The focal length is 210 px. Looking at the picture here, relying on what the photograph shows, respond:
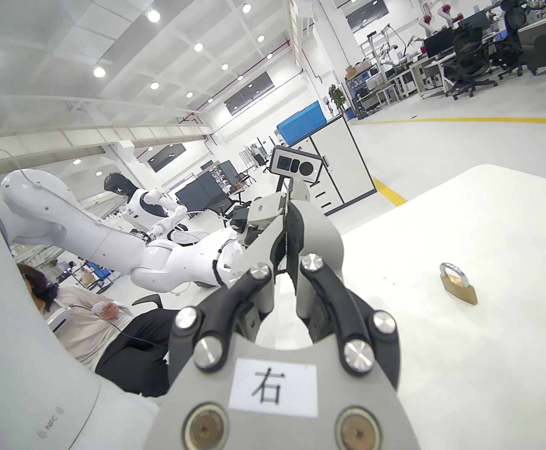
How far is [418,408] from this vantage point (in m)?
0.203

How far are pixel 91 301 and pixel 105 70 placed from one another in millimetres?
4566

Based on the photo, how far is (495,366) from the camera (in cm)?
19.2

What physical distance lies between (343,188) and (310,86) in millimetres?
5343

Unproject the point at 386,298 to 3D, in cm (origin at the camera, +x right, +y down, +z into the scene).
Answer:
(17.9, 14.1, 34.0)

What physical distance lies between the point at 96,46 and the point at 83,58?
1.033 feet

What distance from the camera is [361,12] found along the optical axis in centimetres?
545.0

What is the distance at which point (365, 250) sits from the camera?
0.471 m

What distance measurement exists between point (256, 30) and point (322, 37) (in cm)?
171.6

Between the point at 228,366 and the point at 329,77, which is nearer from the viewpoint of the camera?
the point at 228,366

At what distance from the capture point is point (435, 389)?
0.684 ft

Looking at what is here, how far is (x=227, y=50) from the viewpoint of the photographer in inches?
200.99

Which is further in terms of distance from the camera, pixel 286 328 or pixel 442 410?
pixel 286 328

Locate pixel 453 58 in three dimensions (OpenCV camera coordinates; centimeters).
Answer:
(298.1, -270.8, 331.0)

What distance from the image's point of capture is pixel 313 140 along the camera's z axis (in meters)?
2.079

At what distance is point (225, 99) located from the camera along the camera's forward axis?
628.7 centimetres

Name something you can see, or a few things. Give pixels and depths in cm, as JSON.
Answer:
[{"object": "white rectangular table", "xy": [490, 221], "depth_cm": 33.8}]

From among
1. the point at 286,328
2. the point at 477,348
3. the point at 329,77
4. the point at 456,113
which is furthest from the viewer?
the point at 329,77
